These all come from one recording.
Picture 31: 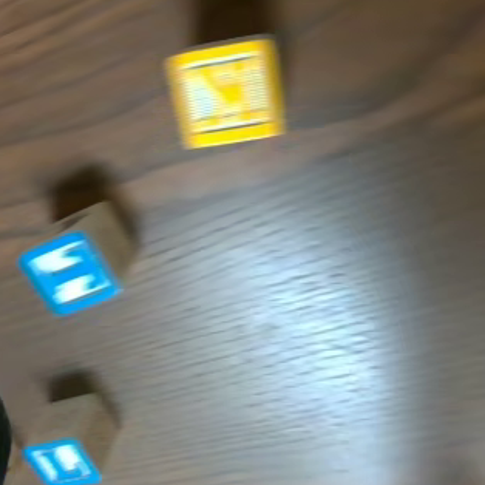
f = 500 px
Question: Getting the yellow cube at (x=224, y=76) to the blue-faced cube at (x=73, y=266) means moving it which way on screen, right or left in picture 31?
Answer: left

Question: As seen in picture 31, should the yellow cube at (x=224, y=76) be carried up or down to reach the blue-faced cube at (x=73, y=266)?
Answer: down

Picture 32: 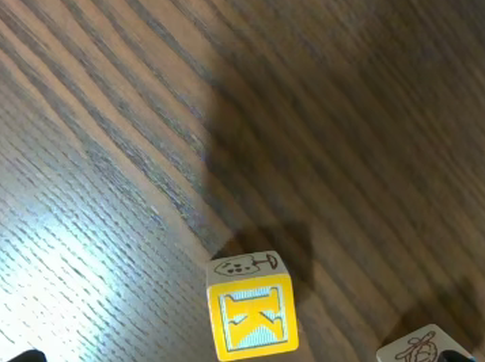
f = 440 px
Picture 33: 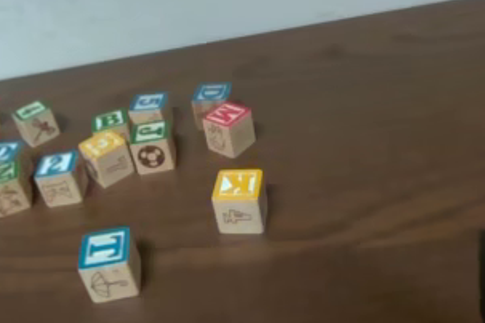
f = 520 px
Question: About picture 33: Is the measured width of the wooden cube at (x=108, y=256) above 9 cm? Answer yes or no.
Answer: no

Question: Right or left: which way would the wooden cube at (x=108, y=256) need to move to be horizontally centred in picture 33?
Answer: right

